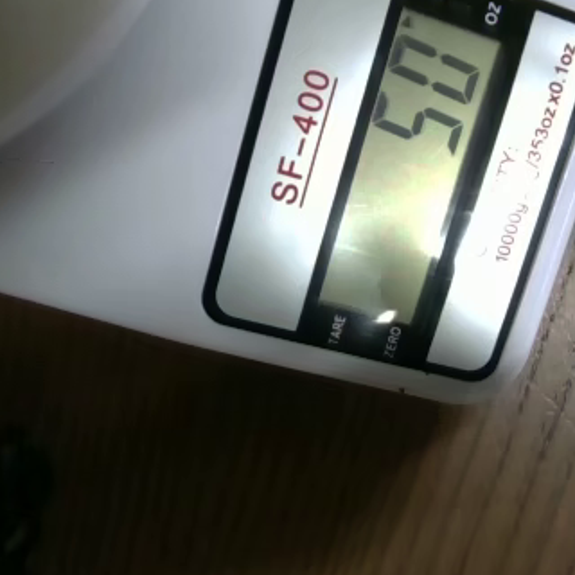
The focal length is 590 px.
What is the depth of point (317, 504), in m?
0.13
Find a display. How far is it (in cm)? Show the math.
Position in the image: (441, 60)
Endpoints: (368, 316), (451, 25)
Size in the image = √((451 - 368)² + (316 - 25)²) = 303 px
True size ≈ 5.2 cm
Depth = focal length · true size / size in the image = 590 · 5.2 / 303 = 10.1 cm
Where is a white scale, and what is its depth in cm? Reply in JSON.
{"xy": [290, 200], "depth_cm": 9.9}
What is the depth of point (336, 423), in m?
0.13
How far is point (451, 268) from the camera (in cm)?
10.5
